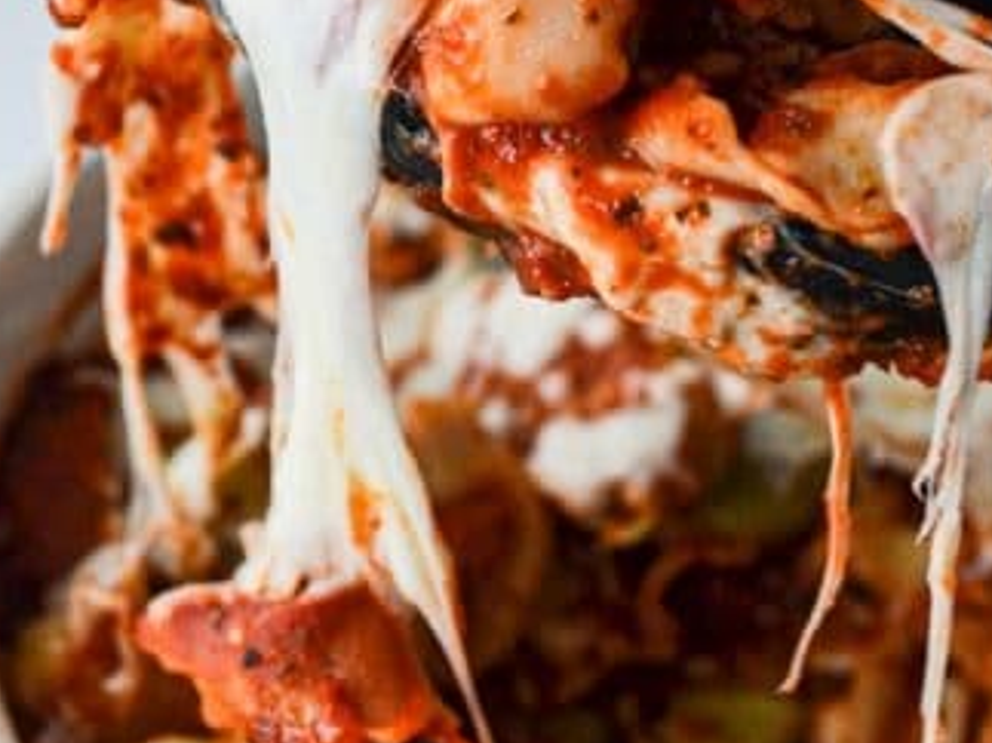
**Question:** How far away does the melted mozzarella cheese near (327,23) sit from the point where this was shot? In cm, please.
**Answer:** Approximately 54.7 centimeters.

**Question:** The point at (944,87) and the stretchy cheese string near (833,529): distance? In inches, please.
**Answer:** Approximately 2.5 inches.

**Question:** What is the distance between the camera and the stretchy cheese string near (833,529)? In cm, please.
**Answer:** Approximately 57.0 centimeters.

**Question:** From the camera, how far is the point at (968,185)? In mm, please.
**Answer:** Approximately 537 millimeters.

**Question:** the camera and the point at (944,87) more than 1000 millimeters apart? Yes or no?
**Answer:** No.

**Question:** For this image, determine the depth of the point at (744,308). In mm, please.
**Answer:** Approximately 552 millimeters.

